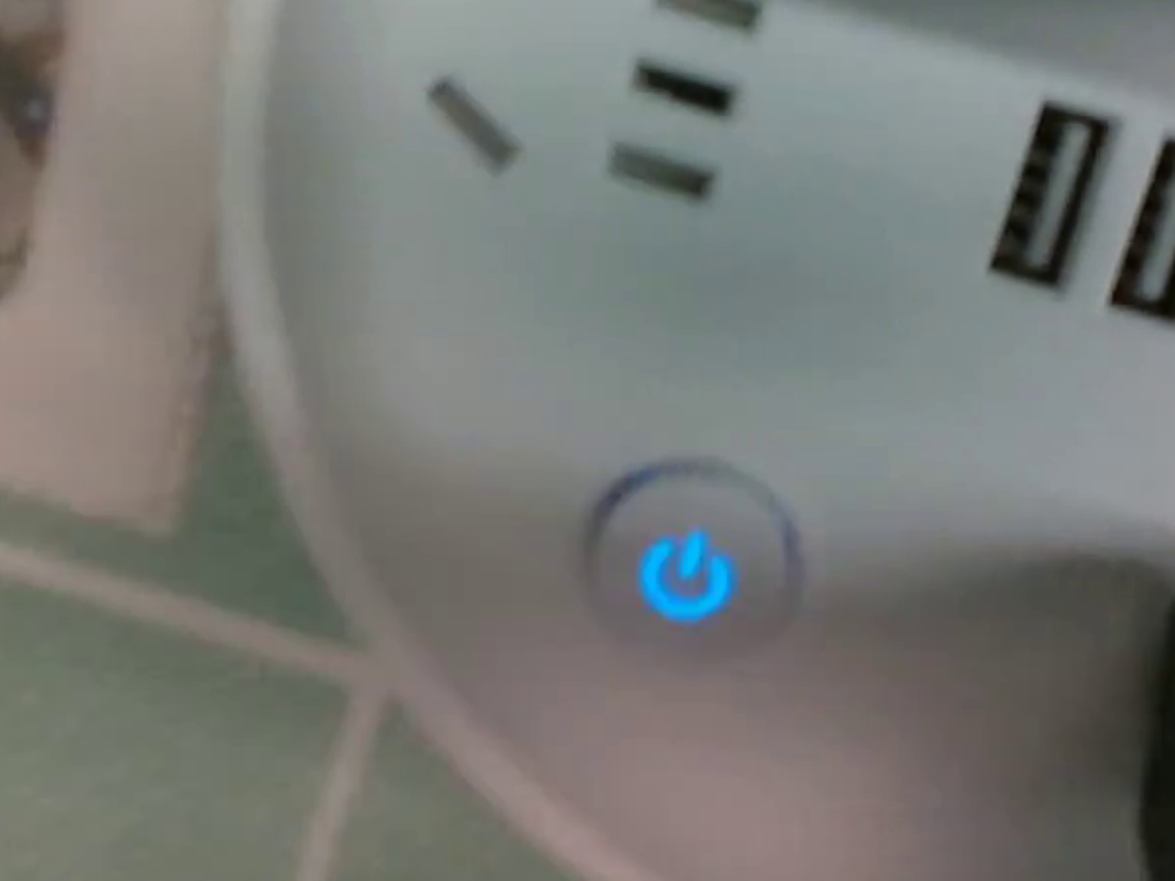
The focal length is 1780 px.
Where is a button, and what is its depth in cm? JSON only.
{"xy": [696, 573], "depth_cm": 13.3}
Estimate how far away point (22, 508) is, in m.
0.167
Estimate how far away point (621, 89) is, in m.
0.127
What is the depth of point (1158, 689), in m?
0.128
